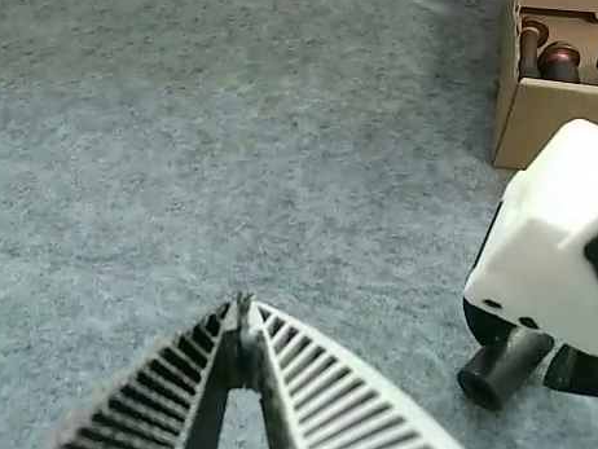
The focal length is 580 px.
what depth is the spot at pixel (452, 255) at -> 25.5 centimetres
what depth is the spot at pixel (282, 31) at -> 36.3 centimetres
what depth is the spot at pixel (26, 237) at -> 26.6 centimetres
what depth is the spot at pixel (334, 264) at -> 25.3 centimetres
